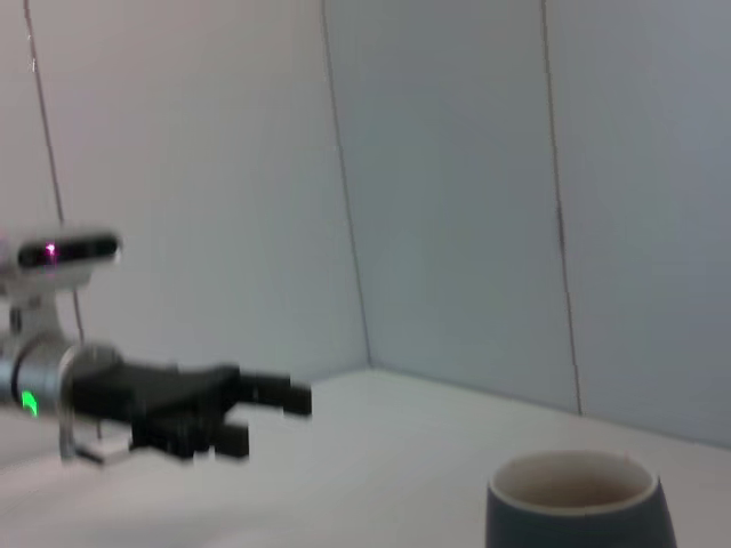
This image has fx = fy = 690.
- How far back from the lens is point (197, 232) (centimetres)? Tell me briefly.
- Depth: 89.4 centimeters.
- Say how far point (270, 267) is from point (580, 344). Give it in centimetres. Tell me briefly.
- Just about 44.5 centimeters.
- how far away is point (436, 177) from the camera in this shot
Give it in centimetres. Tell me briefly.
- Estimated at 81.6 centimeters.
